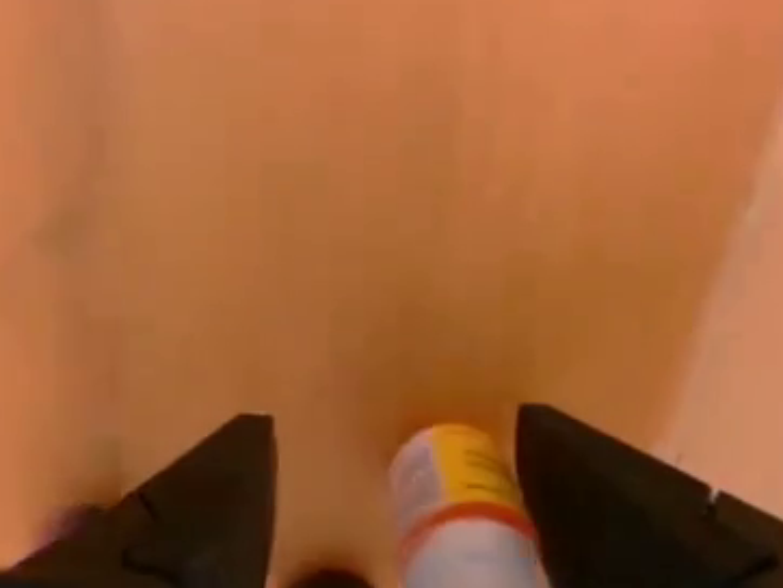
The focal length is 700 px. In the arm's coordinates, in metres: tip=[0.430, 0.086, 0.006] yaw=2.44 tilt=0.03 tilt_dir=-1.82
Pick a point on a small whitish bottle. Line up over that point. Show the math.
Small whitish bottle: at (463, 535)
Where the gripper would land: (400, 428)
Error right in the picture: about 0.004 m
Error up in the picture: about 0.003 m
Picture right, in the arm's axes = (cos(yaw), sin(yaw)) = (cos(2.44), sin(2.44)) = (-0.764, 0.645)
Picture up, in the arm's axes = (-sin(yaw), cos(yaw)) = (-0.645, -0.764)
Move = error right * picture right + error up * picture up = 0.004 * (-0.764, 0.645) + 0.003 * (-0.645, -0.764) = (-0.005, 0.000) m
Target = tip + move = (0.430, 0.086) + (-0.005, 0.000) = (0.425, 0.086) m
Distance to move = sqrt((-0.005)^2 + 0.000^2) = 0.005 m
Lined up before moving (within 0.02 m)? 0.005 < 0.02, so yes
